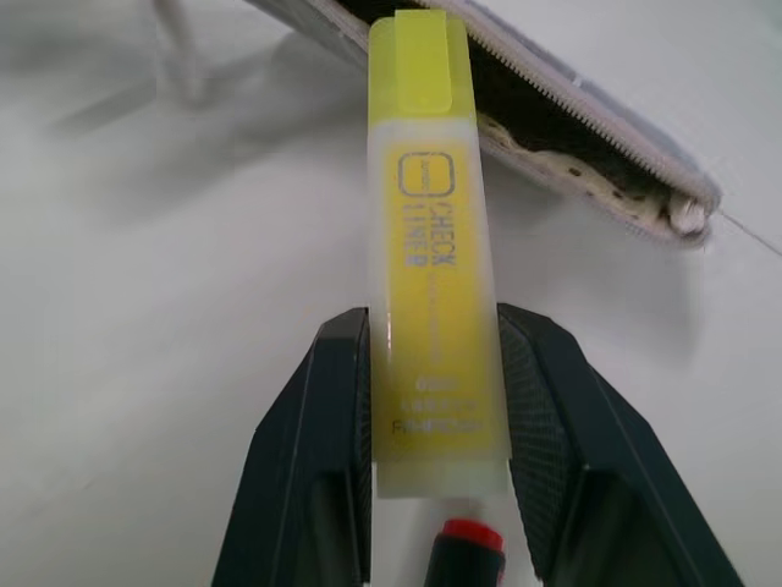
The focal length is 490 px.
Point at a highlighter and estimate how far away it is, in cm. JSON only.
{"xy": [428, 256], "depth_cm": 9.2}
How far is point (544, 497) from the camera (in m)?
0.066
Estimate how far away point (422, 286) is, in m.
0.090
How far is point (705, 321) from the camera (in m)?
0.182
